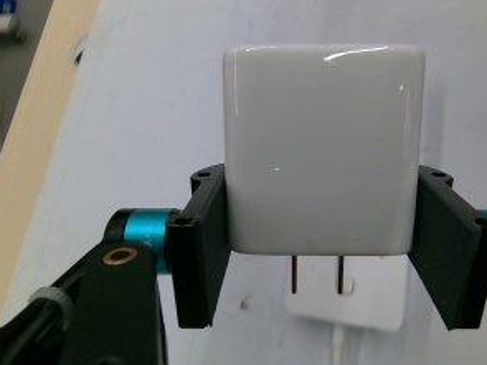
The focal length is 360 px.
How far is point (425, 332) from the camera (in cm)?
27.4
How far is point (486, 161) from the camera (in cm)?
29.8
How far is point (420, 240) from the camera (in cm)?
9.2
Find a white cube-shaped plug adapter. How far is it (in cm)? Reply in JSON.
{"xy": [322, 101], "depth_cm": 8.1}
